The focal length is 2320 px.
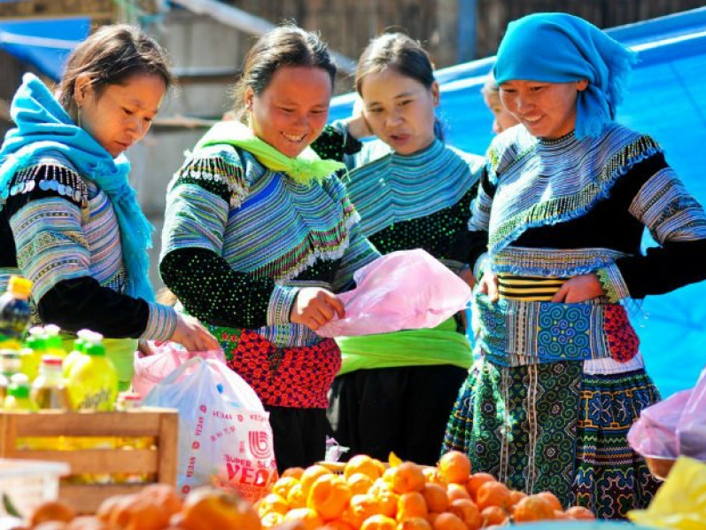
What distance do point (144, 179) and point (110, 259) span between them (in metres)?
14.2

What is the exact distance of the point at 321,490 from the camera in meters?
4.96

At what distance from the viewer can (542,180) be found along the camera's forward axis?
5929mm

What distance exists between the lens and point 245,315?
5.44 metres

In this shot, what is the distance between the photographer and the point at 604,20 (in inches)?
654

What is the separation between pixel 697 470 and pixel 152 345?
7.89 ft

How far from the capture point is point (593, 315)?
572cm

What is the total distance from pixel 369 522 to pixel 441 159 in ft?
9.48

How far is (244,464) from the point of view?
16.8 feet

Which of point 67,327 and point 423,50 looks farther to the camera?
point 423,50

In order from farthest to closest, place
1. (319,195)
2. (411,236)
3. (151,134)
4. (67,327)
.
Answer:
1. (151,134)
2. (411,236)
3. (319,195)
4. (67,327)

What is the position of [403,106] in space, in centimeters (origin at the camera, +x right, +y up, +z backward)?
(16, 51, -753)

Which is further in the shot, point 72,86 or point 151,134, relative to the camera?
point 151,134

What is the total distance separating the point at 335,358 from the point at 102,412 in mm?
2089

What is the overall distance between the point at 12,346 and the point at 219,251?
137cm

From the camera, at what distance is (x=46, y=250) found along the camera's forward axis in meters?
4.98

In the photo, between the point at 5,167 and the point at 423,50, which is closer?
the point at 5,167

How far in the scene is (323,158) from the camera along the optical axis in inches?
305

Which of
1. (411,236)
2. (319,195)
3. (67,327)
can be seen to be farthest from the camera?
(411,236)

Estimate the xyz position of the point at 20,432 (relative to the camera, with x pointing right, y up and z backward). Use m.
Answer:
(-0.56, -0.28, -3.88)

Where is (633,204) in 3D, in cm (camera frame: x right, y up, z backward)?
(68, 15, -566)

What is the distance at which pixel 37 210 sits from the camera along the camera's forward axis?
503cm

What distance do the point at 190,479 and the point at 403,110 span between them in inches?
106
